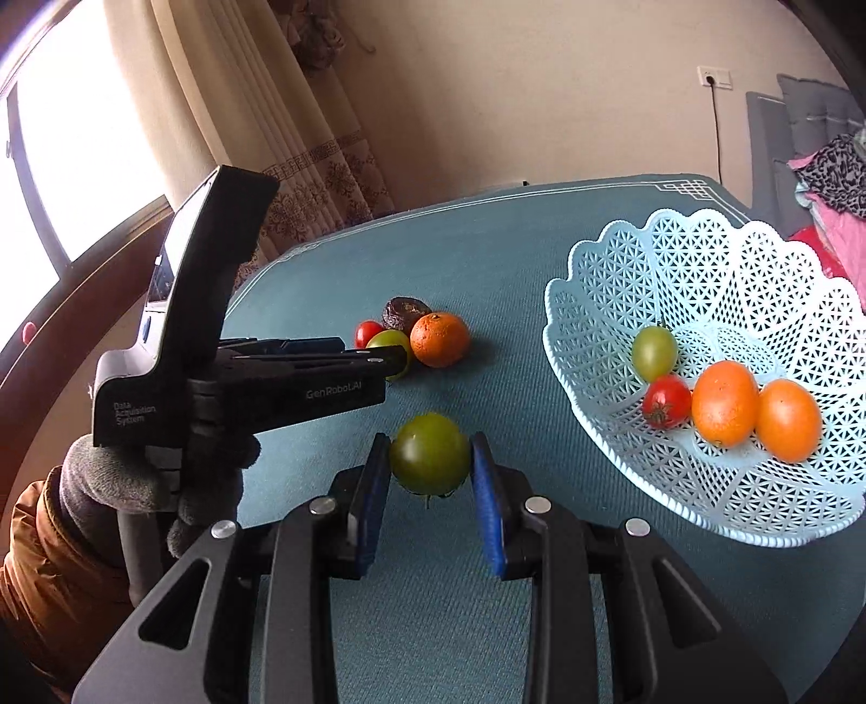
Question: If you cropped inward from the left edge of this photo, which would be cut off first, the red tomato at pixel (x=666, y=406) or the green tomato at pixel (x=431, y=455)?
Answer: the green tomato

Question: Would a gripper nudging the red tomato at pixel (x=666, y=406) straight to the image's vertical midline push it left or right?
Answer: left

